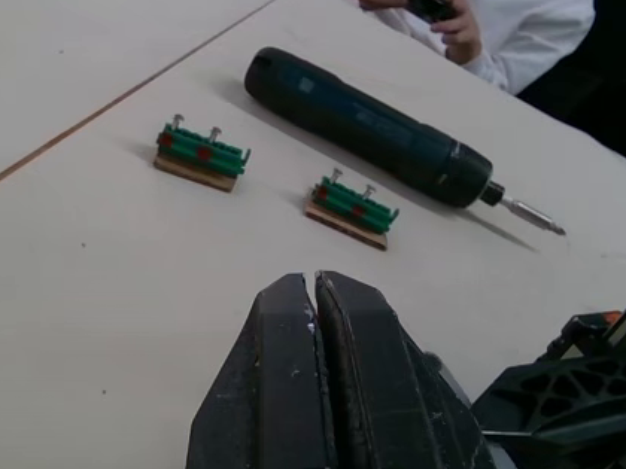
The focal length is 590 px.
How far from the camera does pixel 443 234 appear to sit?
0.372 m

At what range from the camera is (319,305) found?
0.282 ft

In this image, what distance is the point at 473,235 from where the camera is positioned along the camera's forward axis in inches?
15.19

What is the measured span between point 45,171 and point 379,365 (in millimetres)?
229

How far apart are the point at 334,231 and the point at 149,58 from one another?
0.539ft

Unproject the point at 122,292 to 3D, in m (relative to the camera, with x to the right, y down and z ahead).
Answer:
(-0.076, 0.023, 0.227)

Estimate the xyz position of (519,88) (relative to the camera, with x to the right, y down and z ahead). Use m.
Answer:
(0.345, -0.245, 1.021)

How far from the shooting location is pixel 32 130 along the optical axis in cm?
26.9

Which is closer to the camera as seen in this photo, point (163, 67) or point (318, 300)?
point (318, 300)

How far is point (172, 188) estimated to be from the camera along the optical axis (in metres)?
0.289

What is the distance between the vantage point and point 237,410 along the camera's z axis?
6.7 centimetres

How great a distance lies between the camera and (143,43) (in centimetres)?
37.5

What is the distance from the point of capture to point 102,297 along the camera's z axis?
22.1 centimetres

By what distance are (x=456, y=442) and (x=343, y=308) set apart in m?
0.022

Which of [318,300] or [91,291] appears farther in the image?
[91,291]

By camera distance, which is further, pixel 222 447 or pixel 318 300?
pixel 318 300

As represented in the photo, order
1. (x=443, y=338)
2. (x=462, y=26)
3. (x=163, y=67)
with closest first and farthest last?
(x=443, y=338) < (x=163, y=67) < (x=462, y=26)

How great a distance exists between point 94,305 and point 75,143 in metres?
0.100

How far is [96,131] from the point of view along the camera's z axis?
0.291 m

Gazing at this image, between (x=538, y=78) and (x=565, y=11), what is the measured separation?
0.411ft

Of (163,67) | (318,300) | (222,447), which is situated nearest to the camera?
(222,447)

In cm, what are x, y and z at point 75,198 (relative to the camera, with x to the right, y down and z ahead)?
(-10.6, -1.6, 25.2)

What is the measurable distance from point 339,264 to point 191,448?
241mm
